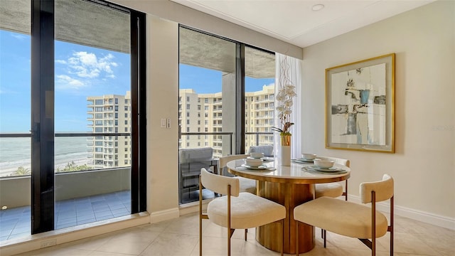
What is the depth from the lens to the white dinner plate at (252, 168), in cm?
197.5
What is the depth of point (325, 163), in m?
1.90
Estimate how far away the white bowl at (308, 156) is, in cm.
245.1
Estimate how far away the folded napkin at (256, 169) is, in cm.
193.8
